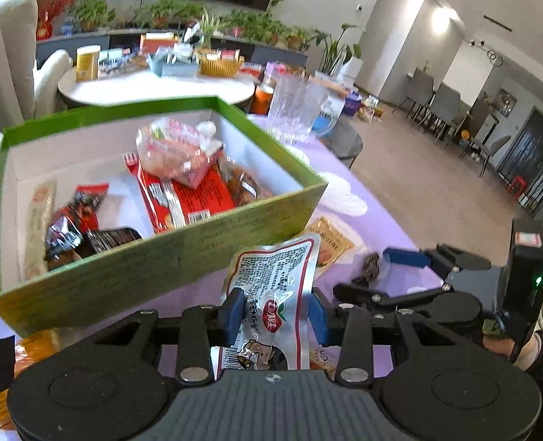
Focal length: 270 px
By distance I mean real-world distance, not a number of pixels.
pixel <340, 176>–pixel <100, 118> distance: 341 millimetres.
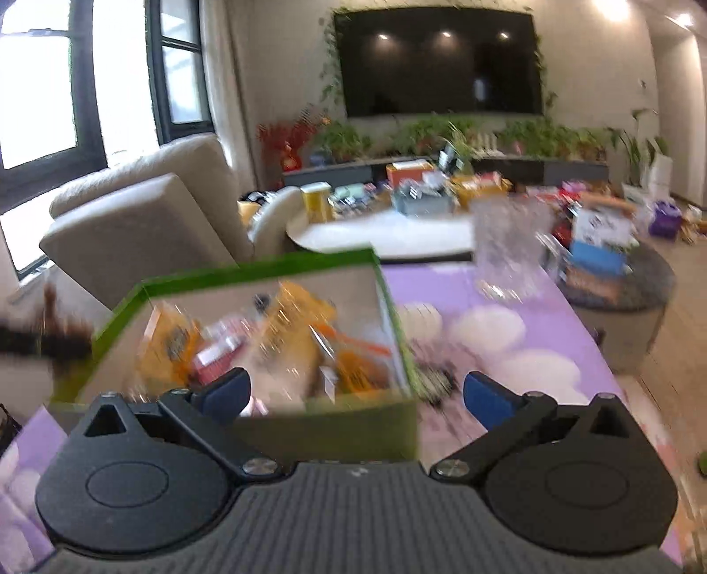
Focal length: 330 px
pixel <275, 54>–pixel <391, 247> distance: 2217 millimetres.
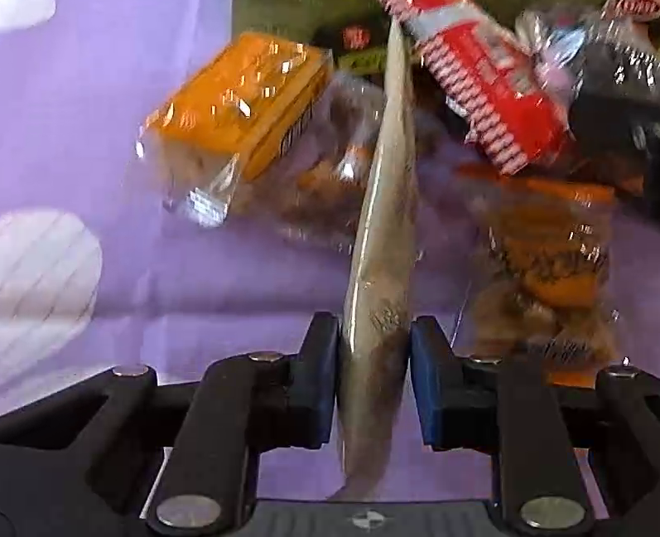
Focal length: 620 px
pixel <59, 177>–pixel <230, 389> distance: 175 millimetres.
